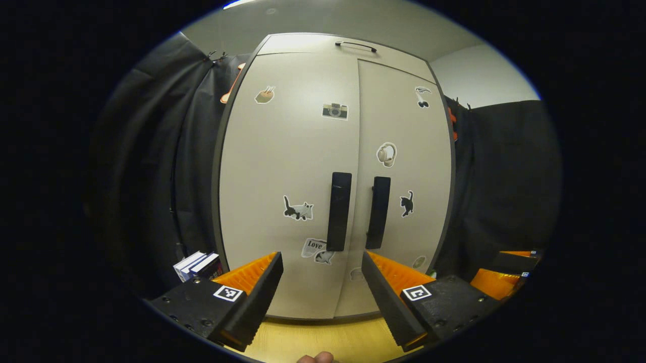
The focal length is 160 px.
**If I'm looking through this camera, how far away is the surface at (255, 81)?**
Approx. 23.9 cm

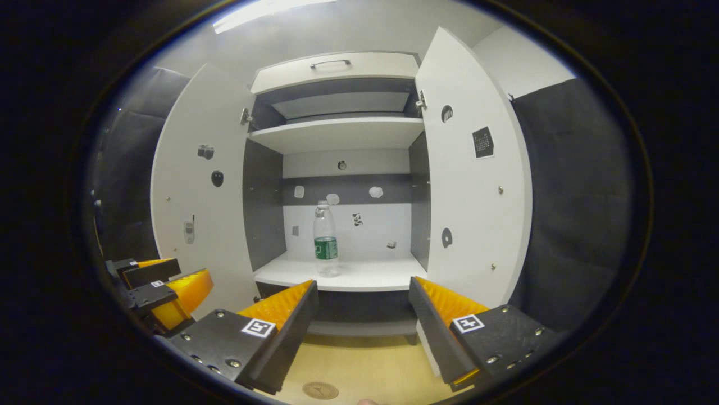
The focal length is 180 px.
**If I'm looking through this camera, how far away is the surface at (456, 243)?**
Approx. 27.7 cm

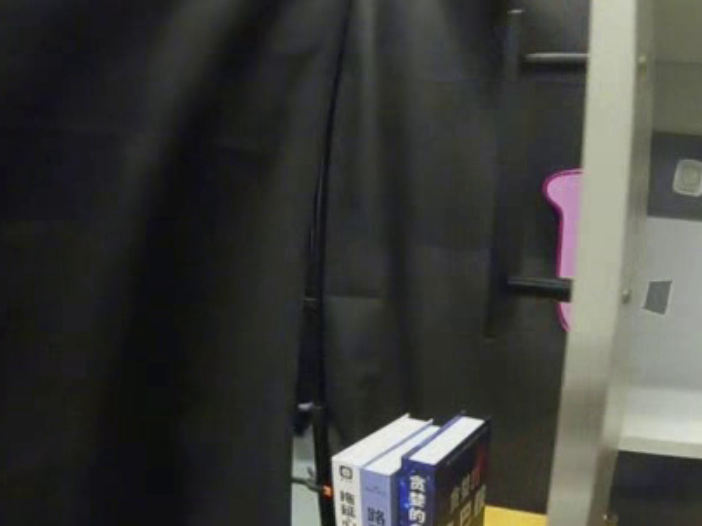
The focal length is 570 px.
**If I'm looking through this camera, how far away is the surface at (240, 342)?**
Approx. 73.9 cm

